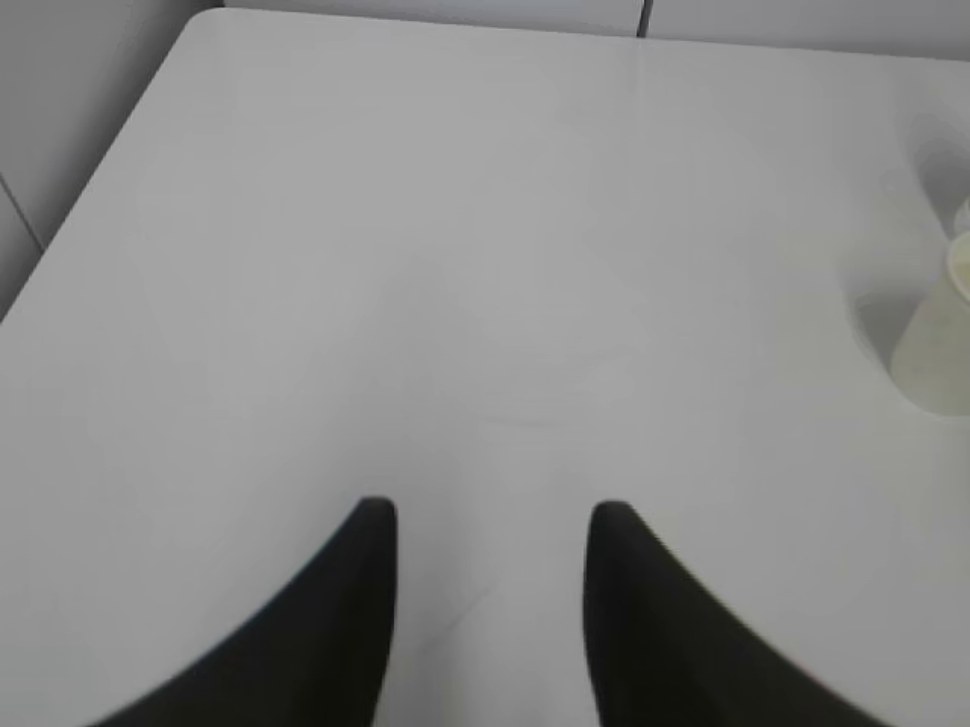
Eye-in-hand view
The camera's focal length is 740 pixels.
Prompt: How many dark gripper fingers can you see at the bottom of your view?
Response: There are two dark gripper fingers.

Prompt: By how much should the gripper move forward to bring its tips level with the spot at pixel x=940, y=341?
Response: Looks like 271 millimeters.

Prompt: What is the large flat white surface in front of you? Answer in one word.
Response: Table

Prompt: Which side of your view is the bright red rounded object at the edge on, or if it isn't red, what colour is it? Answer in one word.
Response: White

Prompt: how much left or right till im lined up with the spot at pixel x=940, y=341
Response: About 235 millimeters right, I think.

